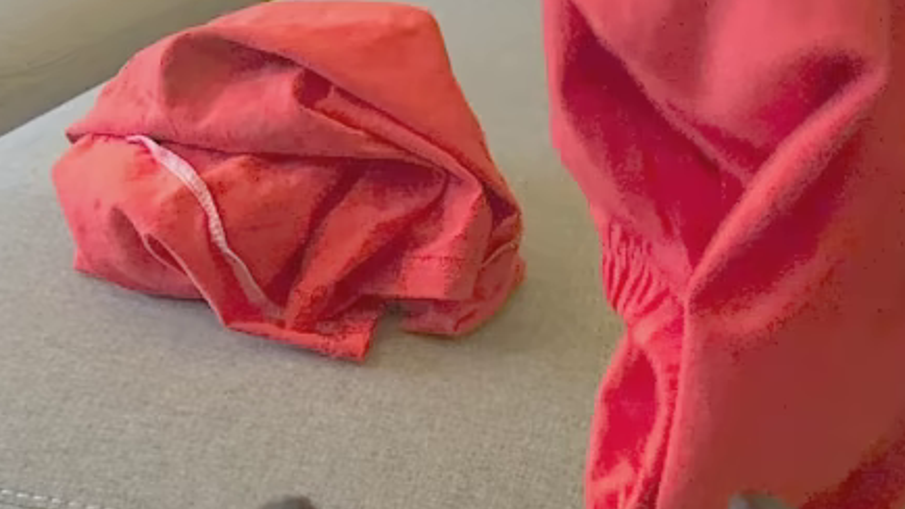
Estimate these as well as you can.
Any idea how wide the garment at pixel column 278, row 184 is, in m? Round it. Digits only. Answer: 0.17
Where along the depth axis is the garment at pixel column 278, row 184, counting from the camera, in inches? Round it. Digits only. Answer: 16
